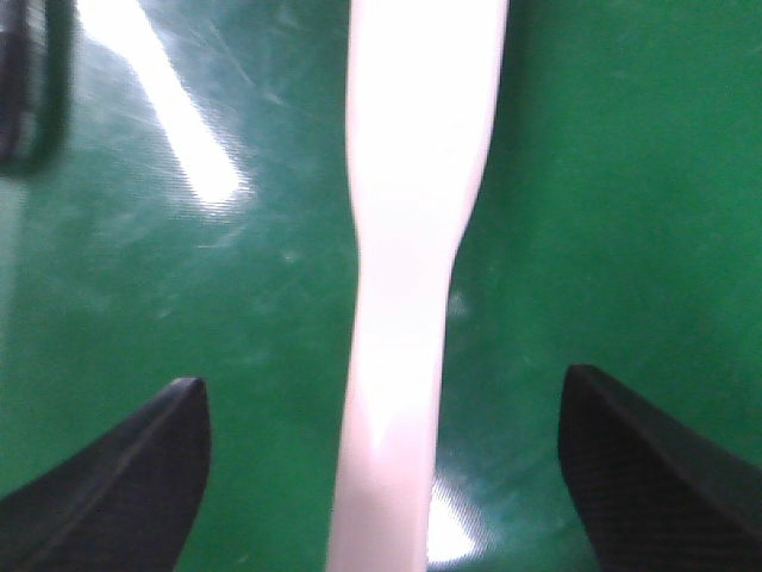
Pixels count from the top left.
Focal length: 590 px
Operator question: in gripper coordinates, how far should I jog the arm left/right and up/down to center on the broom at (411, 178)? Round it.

You'd move 1cm to the right and 4cm up.

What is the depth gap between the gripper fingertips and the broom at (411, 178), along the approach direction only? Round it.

Something like 4cm.

